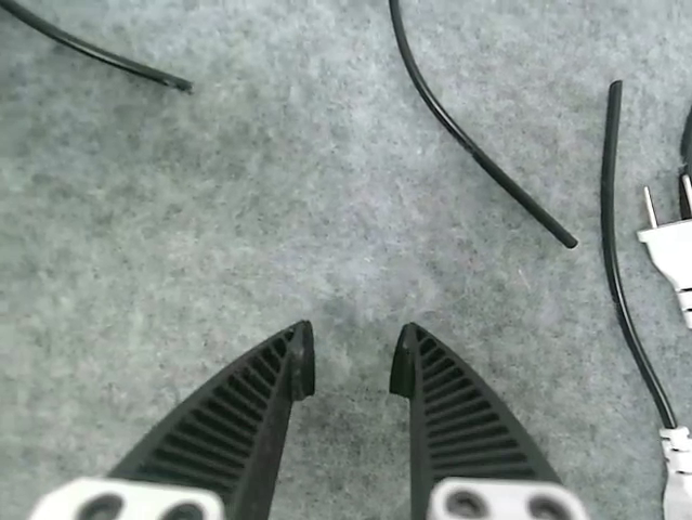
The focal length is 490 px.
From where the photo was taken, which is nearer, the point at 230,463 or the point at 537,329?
the point at 230,463

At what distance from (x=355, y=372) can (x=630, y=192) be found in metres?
0.122

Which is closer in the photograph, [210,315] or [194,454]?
[194,454]

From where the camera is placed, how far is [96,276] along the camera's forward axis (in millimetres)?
137

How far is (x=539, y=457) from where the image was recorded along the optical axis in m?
0.084

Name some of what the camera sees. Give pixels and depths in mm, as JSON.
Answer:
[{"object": "white two-prong plug", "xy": [665, 244], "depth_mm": 171}]

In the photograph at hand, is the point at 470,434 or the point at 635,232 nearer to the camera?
the point at 470,434

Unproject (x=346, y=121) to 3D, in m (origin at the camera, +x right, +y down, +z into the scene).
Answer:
(0.000, -0.045, 0.160)

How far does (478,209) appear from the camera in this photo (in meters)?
0.165

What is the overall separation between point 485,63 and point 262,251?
4.12 inches

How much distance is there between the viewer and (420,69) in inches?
6.65

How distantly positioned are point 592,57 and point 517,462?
0.164 m

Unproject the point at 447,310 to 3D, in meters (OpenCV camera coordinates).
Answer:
(0.033, 0.016, 0.157)

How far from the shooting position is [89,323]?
0.443 ft

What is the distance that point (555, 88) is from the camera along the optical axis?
179 mm

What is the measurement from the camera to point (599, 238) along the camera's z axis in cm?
17.3

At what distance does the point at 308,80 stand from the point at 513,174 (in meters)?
0.077

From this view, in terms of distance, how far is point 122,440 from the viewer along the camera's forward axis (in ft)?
0.434
